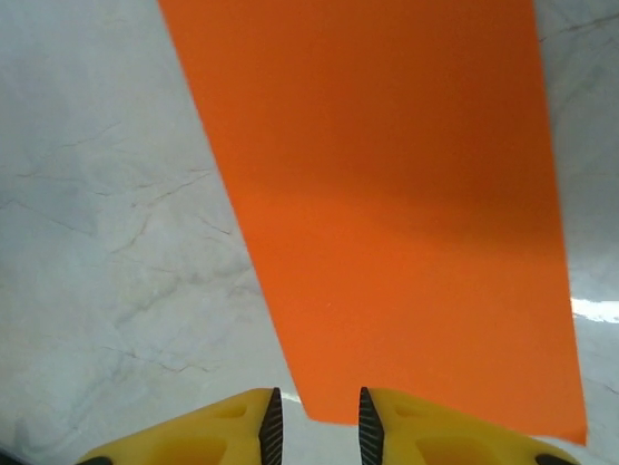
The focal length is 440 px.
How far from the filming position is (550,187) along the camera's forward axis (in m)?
0.109

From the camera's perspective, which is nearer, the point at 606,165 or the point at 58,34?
the point at 606,165

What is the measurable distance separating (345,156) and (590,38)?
6.5 centimetres

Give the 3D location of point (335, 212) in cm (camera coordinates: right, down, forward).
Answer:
(0.8, -0.6, 14.0)

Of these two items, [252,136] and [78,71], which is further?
[78,71]

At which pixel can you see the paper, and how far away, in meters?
(395, 199), 0.129 meters

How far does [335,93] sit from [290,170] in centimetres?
2.9

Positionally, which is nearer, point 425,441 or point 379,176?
point 425,441

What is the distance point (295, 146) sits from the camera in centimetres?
13.9

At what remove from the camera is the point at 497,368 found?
5.22 inches

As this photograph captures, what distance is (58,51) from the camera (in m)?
0.174

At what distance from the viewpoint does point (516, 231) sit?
116mm

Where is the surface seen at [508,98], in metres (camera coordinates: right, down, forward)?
(0.048, -0.033, 0.106)

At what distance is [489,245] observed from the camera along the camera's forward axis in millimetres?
121

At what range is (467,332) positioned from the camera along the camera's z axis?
0.437ft

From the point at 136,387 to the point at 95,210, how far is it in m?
0.104

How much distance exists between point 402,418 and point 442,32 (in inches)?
3.53

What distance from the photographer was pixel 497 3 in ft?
0.331
